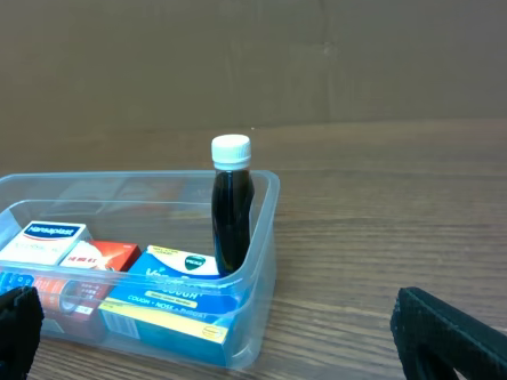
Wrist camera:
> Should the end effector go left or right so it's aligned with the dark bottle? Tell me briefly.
Going by the photo, right.
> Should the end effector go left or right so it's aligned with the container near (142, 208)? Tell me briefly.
Going by the photo, left.
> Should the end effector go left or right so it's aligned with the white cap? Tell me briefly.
Going by the photo, right.
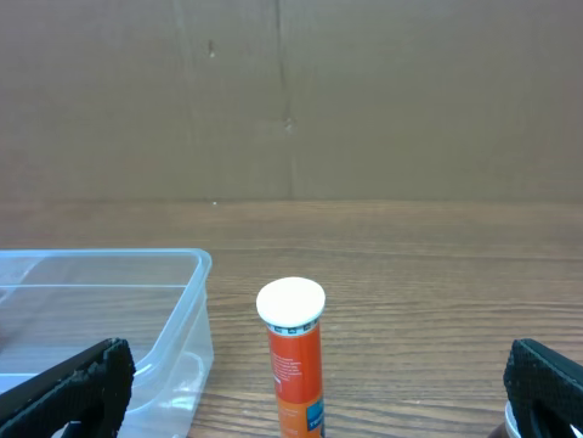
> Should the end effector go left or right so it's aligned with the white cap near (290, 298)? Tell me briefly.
Going by the photo, left.
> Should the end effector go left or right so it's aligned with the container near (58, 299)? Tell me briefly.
Going by the photo, left.
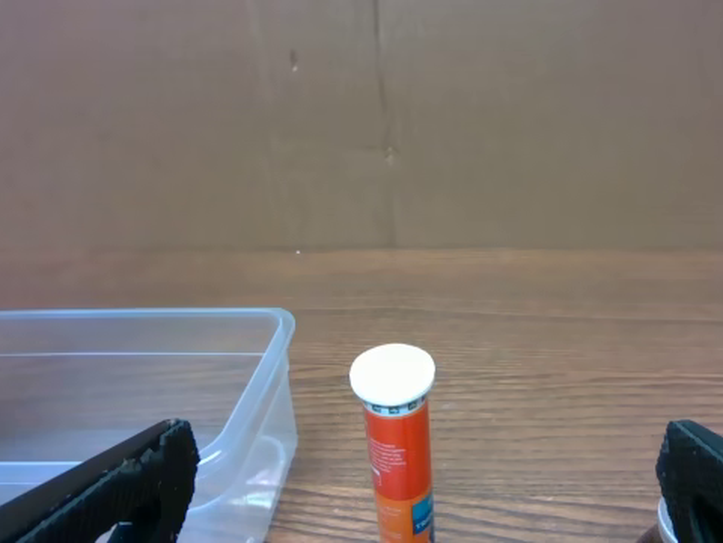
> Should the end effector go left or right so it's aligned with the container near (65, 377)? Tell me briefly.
Going by the photo, left.
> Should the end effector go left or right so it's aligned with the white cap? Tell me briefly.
Going by the photo, left.
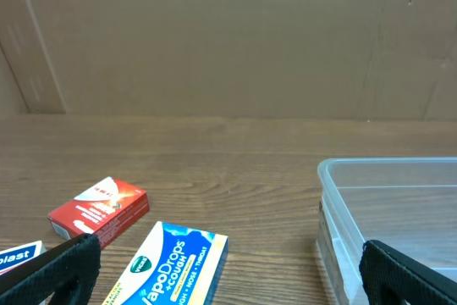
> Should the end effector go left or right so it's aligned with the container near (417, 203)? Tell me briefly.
Going by the photo, right.
